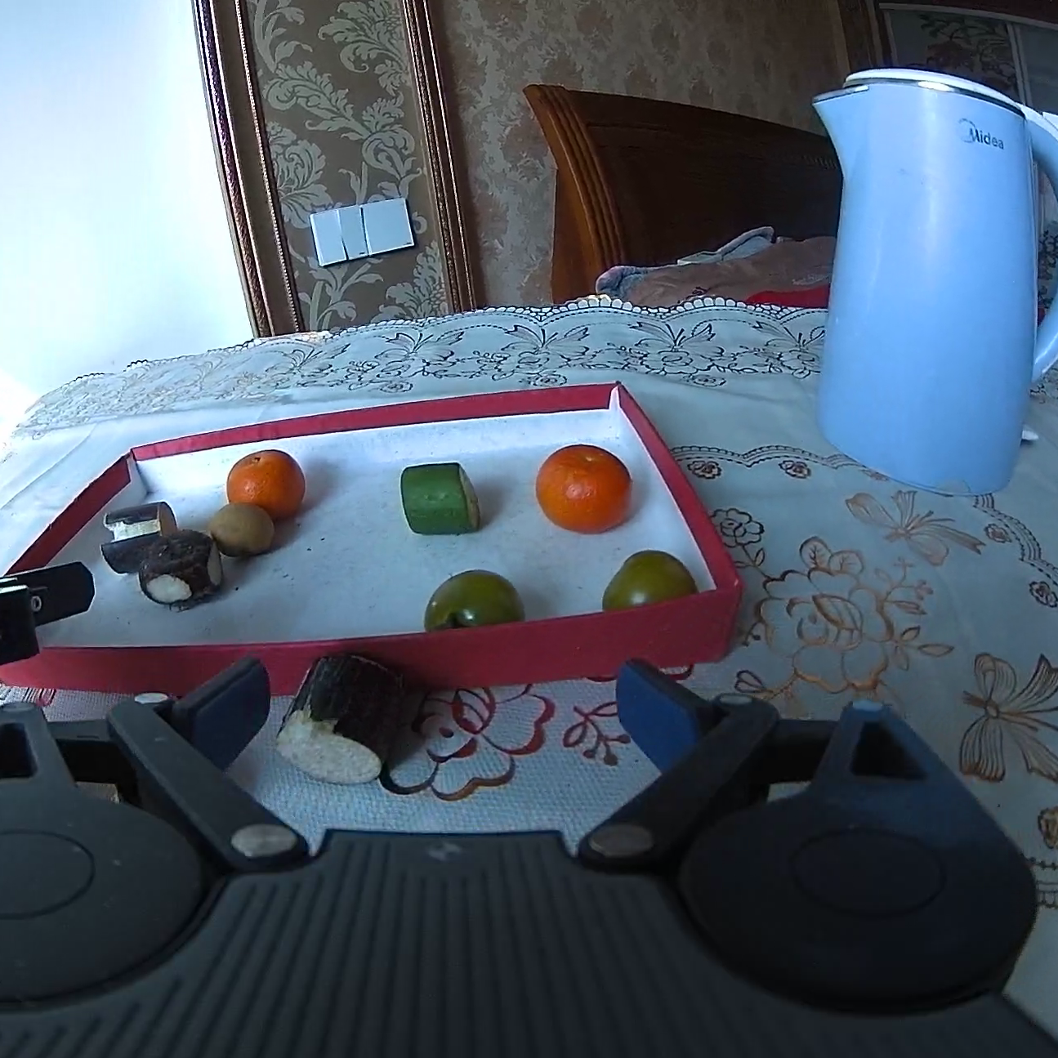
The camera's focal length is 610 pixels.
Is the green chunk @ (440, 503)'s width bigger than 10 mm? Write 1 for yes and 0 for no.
1
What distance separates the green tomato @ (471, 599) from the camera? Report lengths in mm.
Close to 201 mm.
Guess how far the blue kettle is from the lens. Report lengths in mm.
Somewhere near 233 mm.
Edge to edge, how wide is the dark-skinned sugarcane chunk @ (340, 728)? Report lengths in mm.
Around 32 mm across.
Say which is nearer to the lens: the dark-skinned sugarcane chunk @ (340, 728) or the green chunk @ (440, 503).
That would be the dark-skinned sugarcane chunk.
